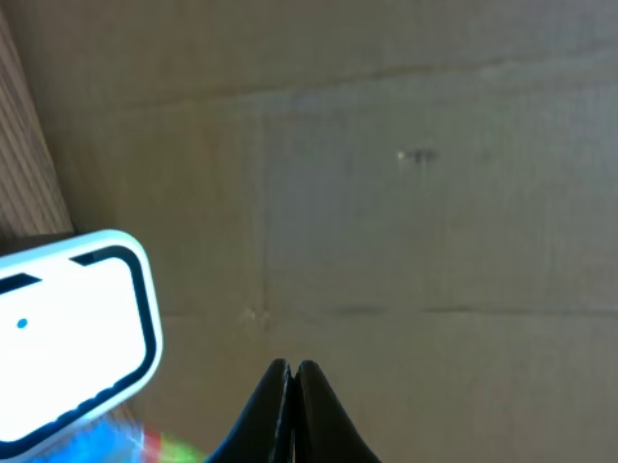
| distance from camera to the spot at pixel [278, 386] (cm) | 8 |
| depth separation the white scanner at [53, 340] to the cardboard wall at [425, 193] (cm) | 6 |
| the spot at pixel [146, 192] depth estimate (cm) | 27 |
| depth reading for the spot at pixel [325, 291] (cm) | 27 |
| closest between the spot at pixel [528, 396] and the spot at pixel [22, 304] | spot at pixel [22, 304] |
